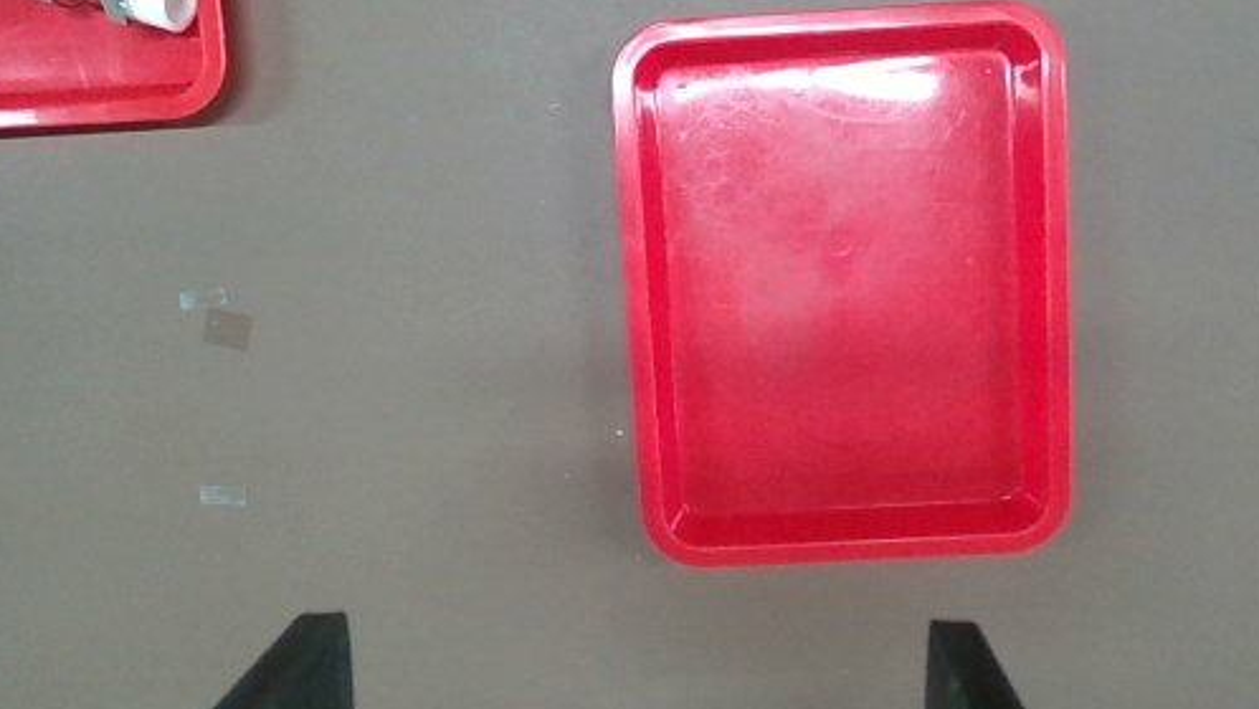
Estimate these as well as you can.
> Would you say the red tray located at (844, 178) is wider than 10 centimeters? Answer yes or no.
yes
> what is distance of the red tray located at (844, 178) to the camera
Roughly 605 millimeters.
